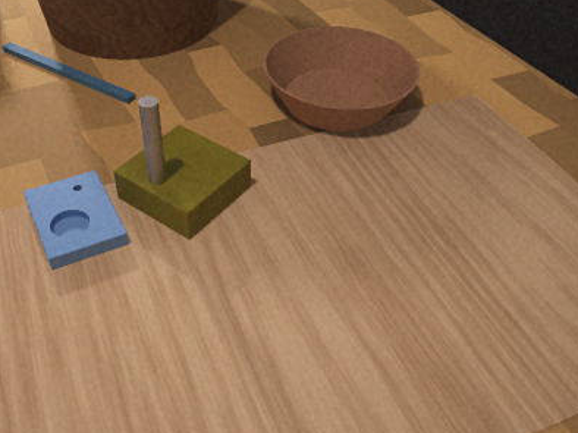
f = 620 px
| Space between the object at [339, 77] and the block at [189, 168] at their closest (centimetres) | 6.9 centimetres |
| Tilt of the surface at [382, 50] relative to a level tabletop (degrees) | 61 degrees |
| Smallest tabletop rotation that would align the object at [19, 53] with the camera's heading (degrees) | 63 degrees |
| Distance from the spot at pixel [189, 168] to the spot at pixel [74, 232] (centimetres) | 8.7 centimetres |
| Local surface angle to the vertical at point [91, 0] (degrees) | 7 degrees |
